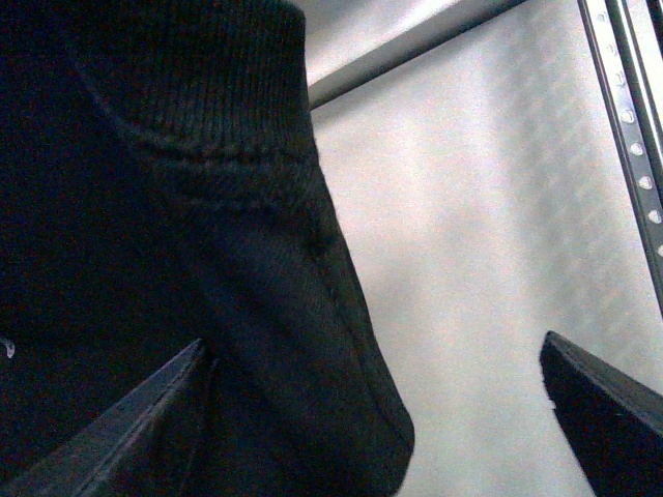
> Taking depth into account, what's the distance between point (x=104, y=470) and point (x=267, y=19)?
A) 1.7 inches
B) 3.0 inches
B
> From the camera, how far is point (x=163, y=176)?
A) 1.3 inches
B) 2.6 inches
B
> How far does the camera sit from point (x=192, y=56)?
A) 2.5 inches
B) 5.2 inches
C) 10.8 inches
A
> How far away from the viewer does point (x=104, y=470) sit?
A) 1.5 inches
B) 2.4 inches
B
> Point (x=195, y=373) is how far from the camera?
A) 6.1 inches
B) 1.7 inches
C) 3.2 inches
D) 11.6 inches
C
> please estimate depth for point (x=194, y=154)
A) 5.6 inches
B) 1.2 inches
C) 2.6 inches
C
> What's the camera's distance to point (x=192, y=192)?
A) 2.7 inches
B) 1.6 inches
A
